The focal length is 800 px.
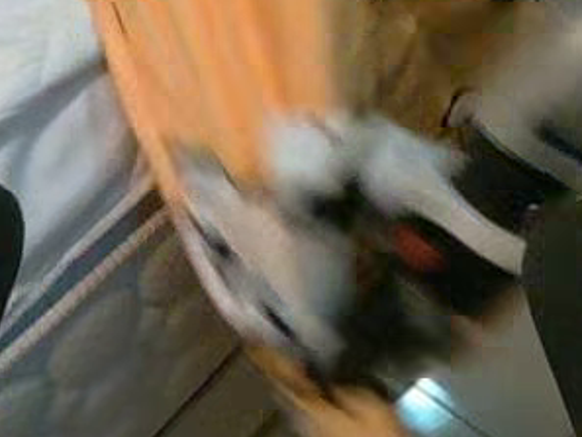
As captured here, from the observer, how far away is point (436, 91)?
60.3cm

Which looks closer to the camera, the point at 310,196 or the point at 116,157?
the point at 310,196

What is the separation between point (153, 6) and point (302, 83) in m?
0.082

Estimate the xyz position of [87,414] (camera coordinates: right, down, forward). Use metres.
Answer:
(-0.120, 0.115, 0.468)

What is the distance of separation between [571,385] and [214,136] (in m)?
0.284

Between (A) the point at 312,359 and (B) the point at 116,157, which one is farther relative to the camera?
(B) the point at 116,157

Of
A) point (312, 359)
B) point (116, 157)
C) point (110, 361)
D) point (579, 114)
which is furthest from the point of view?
point (110, 361)

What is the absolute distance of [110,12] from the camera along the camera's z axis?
37.3 cm

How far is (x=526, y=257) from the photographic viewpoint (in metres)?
0.106

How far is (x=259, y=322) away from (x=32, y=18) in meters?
0.185

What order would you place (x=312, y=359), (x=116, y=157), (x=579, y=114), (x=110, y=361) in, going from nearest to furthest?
(x=579, y=114) < (x=312, y=359) < (x=116, y=157) < (x=110, y=361)

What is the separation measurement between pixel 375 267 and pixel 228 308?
0.076 m

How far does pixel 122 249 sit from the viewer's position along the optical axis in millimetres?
416

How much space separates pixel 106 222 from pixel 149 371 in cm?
14.1

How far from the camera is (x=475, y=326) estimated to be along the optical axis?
0.306 m

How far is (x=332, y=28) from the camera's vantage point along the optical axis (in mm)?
383

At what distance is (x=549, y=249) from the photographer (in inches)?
3.89

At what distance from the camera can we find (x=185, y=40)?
37.7cm

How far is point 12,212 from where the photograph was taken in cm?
9.6

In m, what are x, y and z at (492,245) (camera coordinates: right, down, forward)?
(0.069, 0.009, 0.288)

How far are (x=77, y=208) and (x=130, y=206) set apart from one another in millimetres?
32

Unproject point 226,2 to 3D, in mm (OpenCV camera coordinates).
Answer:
(-32, -105, 383)
